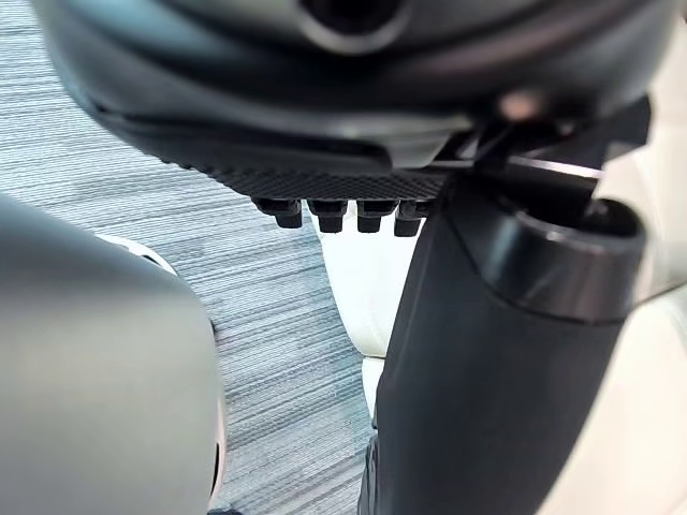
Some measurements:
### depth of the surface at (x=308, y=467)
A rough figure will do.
~56 centimeters

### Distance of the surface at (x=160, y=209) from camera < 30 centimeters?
No

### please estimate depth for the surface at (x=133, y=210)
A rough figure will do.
~52 centimeters

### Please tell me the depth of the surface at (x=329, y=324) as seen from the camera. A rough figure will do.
~60 centimeters

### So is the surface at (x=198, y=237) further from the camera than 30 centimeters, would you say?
Yes

